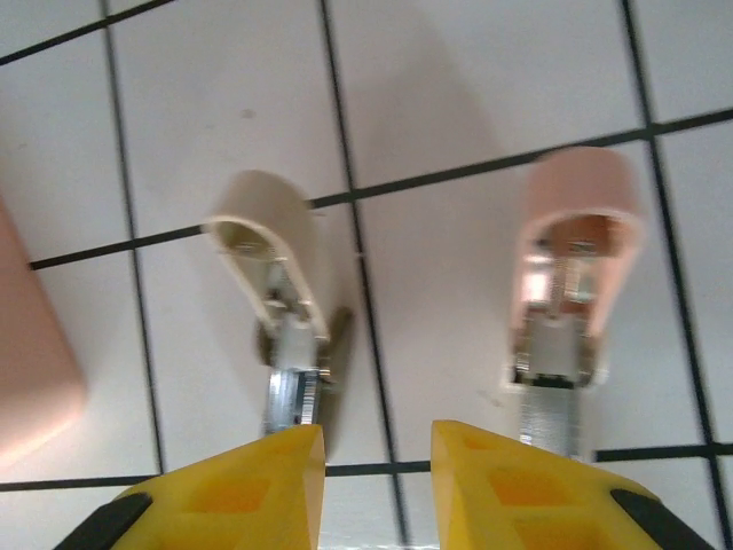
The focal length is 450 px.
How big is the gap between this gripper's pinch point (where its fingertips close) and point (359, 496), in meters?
0.086

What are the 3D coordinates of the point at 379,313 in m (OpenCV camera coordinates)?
(0.005, 0.012, 0.165)

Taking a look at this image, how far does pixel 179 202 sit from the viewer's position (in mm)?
188

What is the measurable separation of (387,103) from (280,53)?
0.050 meters

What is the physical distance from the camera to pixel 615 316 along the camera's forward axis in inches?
5.68

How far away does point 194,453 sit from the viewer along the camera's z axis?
184 millimetres

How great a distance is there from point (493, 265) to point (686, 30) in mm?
94

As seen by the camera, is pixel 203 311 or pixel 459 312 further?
pixel 203 311

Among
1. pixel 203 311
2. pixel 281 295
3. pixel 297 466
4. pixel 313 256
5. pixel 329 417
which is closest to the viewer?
pixel 297 466

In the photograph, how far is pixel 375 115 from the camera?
0.166 m

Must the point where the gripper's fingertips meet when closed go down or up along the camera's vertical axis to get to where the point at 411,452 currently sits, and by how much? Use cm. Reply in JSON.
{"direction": "down", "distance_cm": 2.7}

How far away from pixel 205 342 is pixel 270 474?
0.411ft

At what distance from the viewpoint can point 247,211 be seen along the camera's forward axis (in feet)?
0.335

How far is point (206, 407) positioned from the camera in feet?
0.601

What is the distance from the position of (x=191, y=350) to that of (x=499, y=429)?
0.123 m

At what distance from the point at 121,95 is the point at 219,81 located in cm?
4.9

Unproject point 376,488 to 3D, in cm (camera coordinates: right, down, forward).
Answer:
(0.4, 7.6, 16.4)

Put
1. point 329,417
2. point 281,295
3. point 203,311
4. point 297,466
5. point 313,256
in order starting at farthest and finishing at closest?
1. point 203,311
2. point 329,417
3. point 281,295
4. point 313,256
5. point 297,466

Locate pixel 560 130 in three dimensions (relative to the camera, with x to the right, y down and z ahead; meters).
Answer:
(0.065, -0.050, 0.149)

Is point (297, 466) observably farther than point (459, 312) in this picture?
No

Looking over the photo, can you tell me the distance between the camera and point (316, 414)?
156 mm

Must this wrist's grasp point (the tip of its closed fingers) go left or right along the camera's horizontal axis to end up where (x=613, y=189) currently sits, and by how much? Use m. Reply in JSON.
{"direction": "right", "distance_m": 0.043}

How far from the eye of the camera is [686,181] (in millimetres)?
140

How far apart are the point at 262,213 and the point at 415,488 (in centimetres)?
11.4

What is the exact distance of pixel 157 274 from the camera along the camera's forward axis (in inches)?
7.48

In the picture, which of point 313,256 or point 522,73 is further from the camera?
point 522,73

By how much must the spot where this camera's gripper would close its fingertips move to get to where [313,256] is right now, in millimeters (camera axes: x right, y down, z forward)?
(-16, -41, 27)
